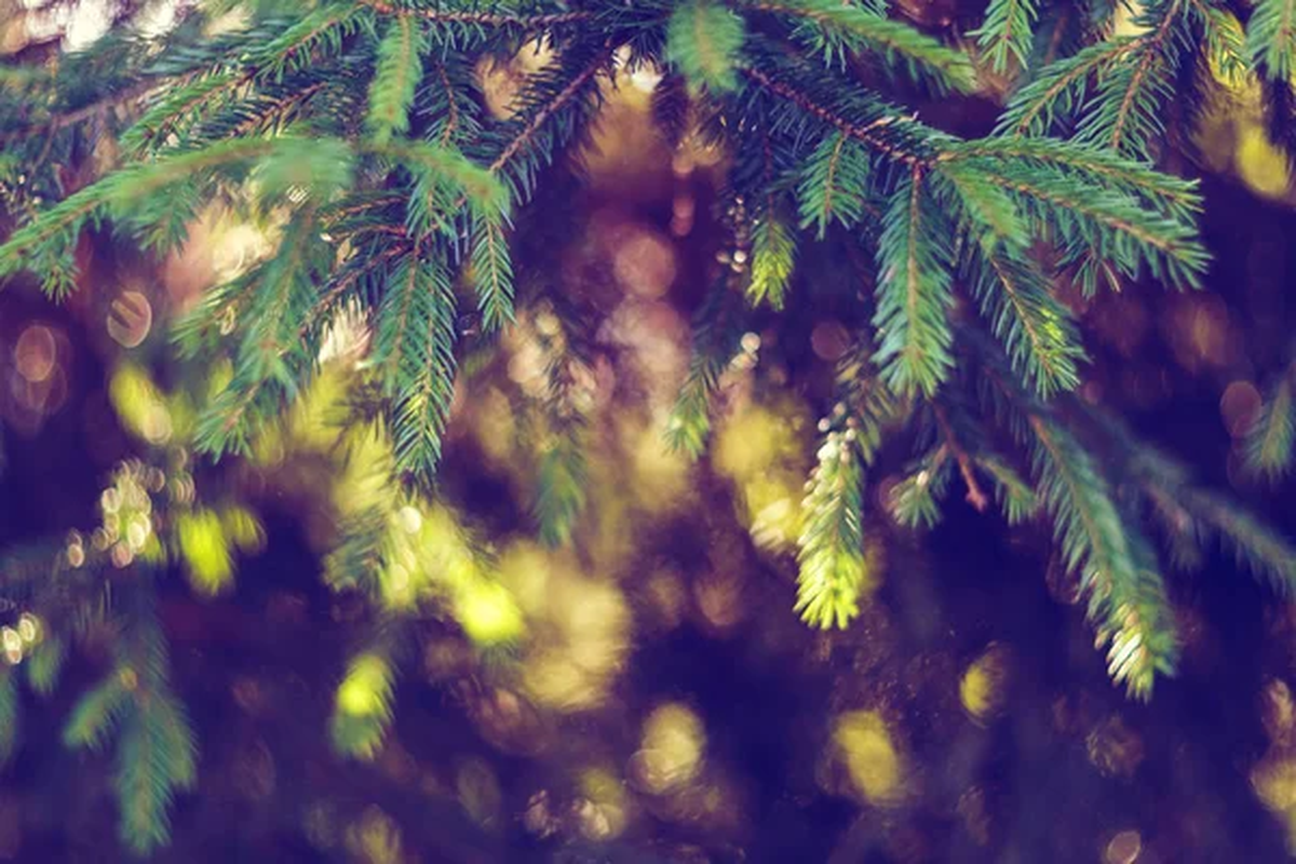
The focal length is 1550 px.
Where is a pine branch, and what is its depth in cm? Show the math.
Location: (1104, 560)
Edge pixels: (1040, 415), (1150, 692)
Apparent size = sqrt((1150 - 1040)^2 + (692 - 415)^2) = 298 px
Real size: about 11.5 cm
Distance = focal length * real size / apparent size = 1550 * 11.5 / 298 = 59.8 cm
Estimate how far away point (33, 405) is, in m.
0.787
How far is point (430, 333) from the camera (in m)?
0.510
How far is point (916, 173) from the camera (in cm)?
51.2
